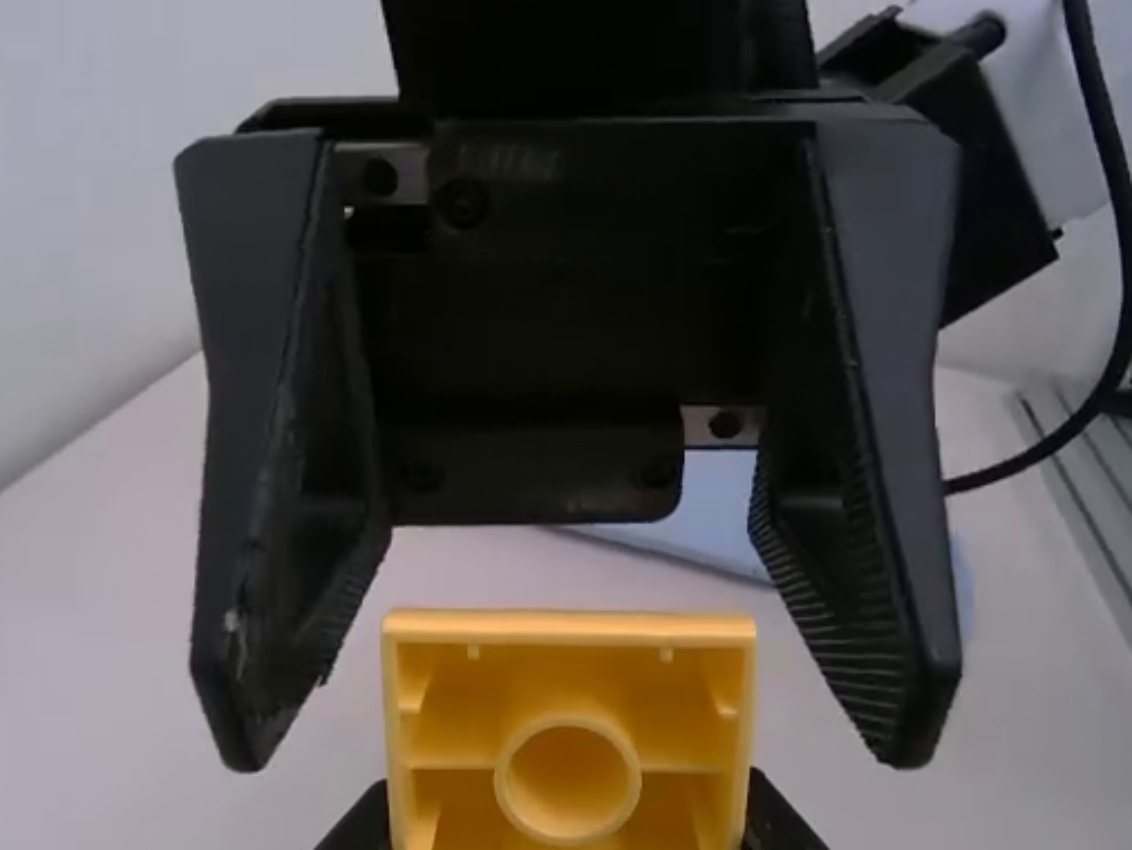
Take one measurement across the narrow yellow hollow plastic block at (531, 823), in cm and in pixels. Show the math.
Physical size ~ 3.2 cm
Endpoints: (392, 823), (741, 823)
Size in pixels = 741 - 392 = 349 px
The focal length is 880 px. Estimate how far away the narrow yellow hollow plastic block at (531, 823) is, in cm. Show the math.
Distance = focal length * physical size / size in pixels = 880 * 3.2 / 349 = 8.1 cm
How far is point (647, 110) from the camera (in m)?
0.13
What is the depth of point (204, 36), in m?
0.58
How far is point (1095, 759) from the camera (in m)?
0.46
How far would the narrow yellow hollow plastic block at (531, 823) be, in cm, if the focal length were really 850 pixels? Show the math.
Distance = focal length * physical size / size in pixels = 850 * 3.2 / 349 = 7.8 cm
